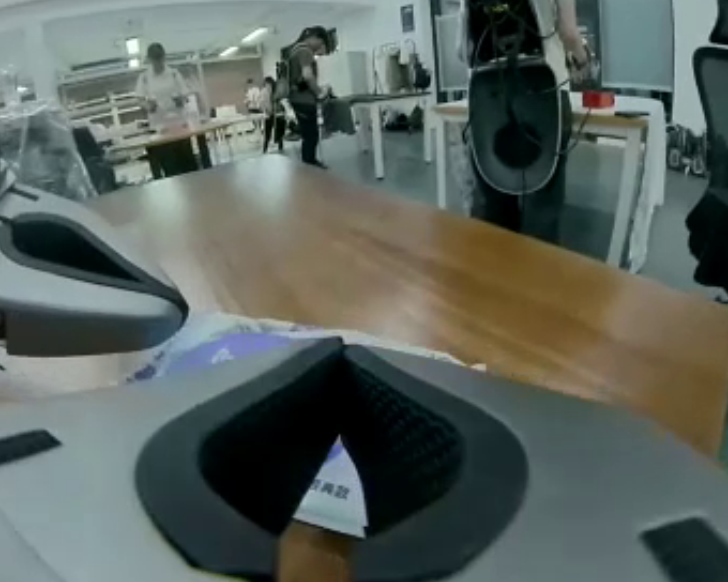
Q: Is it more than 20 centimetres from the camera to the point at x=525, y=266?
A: Yes.
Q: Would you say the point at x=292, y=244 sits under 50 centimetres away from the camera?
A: Yes.
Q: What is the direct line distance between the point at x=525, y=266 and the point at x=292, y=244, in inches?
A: It comes to 10.6 inches.
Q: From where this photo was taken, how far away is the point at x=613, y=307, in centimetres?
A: The depth is 24.6 centimetres.
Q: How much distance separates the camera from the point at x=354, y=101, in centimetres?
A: Roughly 229.9 centimetres from the viewpoint.
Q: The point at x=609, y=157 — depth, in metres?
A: About 2.527 metres from the camera.
